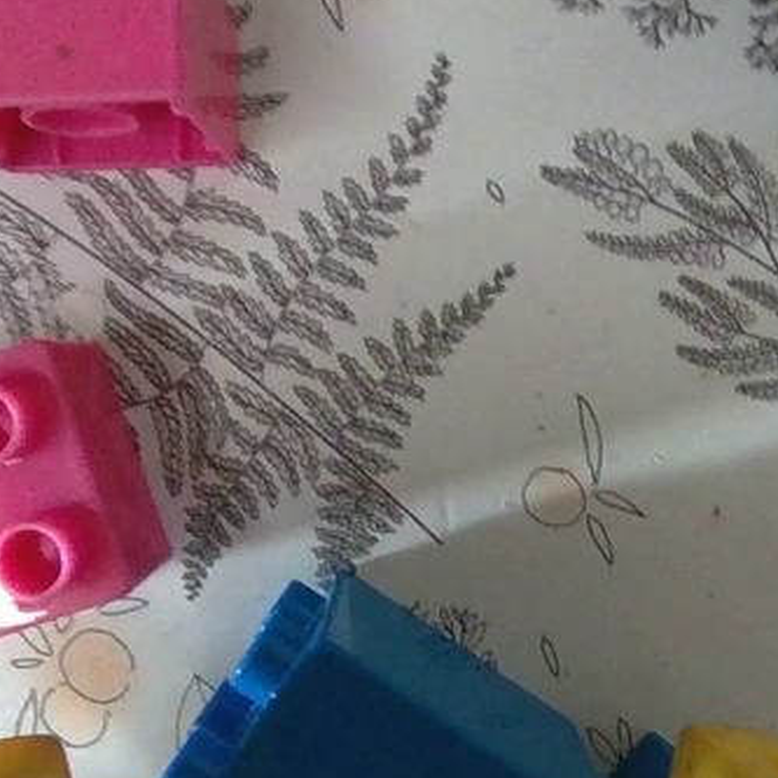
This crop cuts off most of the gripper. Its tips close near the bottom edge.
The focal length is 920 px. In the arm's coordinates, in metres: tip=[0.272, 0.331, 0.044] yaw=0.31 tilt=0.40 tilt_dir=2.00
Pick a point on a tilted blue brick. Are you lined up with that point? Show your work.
Tilted blue brick: pixel (391, 767)
Going straight down, the gripper lands at: (373, 776)
Offset right in the picture ≈ 0.001 m
Offset up in the picture ≈ 0.001 m
Picture right, in the arm's axes = (cos(yaw), sin(yaw)) = (cos(0.31), sin(0.31)) = (0.952, 0.305)
Picture up, in the arm's axes = (-sin(yaw), cos(yaw)) = (-0.305, 0.952)
Move = offset right × picture right + offset up × picture up = 0.001 × (0.952, 0.305) + 0.001 × (-0.305, 0.952) = (0.001, 0.001) m
Goal = tip + move = (0.272, 0.331) + (0.001, 0.001) = (0.273, 0.332) m
Length of the move = √(0.001² + 0.001²) = 0.001 m
Lined up (within 0.02 m)? 0.001 < 0.02, so yes
